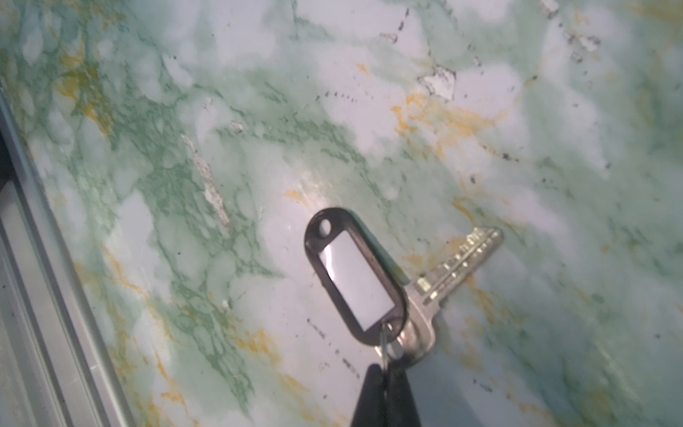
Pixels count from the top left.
How far back from the lens is the black tag near (356, 277)? I need it in cm.
=> Along the camera's viewing axis, the black tag near (356, 277) is 10.8 cm out.
Camera distance of the aluminium rail near (55, 318)? I need it in cm.
=> The aluminium rail near (55, 318) lies at roughly 20.0 cm from the camera.
What's the camera's distance to the keys near (459, 264)? I need it in cm.
=> The z-distance from the camera to the keys near (459, 264) is 9.5 cm.
Find the distance between the black tag near (356, 277) and the keys near (459, 264). I need it in cm.
=> Going straight from the black tag near (356, 277) to the keys near (459, 264) covers 3.5 cm.
How far from the camera would you say pixel (352, 278) is? I need it in cm.
=> In this image, the depth of pixel (352, 278) is roughly 10.9 cm.
Which is the closer of the two, pixel (324, 319) or pixel (580, 348)?
=> Between pixel (324, 319) and pixel (580, 348), the lens is nearest to pixel (580, 348).
